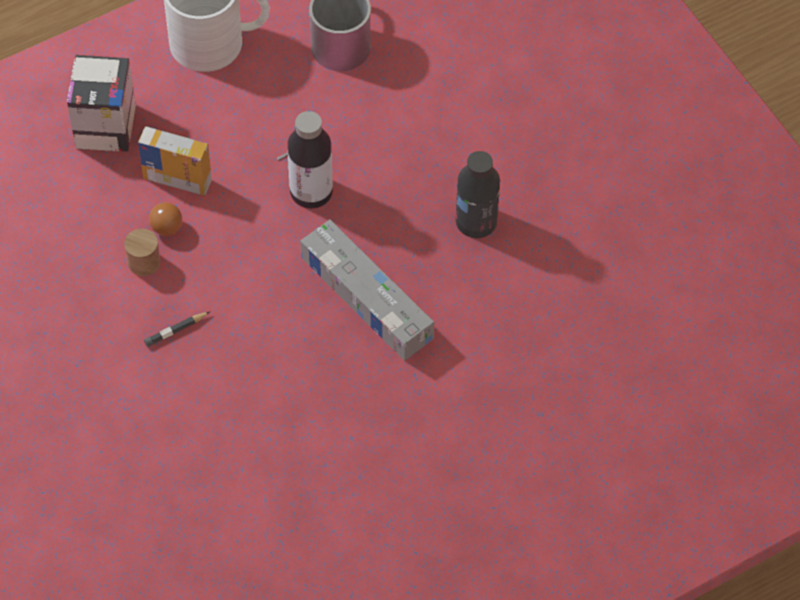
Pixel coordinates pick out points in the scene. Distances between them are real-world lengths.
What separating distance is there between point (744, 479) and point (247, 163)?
0.714 m

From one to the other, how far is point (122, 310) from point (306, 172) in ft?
0.883

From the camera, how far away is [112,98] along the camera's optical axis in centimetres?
297.0

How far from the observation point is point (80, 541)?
277.9cm

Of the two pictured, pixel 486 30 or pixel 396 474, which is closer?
pixel 396 474

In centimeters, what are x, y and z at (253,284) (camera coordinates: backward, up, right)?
(-295.2, 1.8, -17.2)

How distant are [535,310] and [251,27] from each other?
52.0cm

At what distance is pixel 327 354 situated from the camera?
2.904m

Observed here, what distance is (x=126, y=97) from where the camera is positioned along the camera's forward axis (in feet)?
9.849

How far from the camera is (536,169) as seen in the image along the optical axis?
3038 millimetres

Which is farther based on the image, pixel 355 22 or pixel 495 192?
pixel 355 22

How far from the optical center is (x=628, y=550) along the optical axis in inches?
109.36

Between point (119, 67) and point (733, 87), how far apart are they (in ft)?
2.480

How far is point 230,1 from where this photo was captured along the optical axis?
3.106m

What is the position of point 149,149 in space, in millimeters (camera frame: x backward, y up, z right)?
(-2966, 178, -296)

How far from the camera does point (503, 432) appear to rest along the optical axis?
2.853 meters

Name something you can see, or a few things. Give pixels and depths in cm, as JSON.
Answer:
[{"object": "box", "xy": [367, 290], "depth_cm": 290.2}, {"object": "cylinder", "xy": [142, 252], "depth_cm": 292.2}]

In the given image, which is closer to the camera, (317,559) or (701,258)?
(317,559)
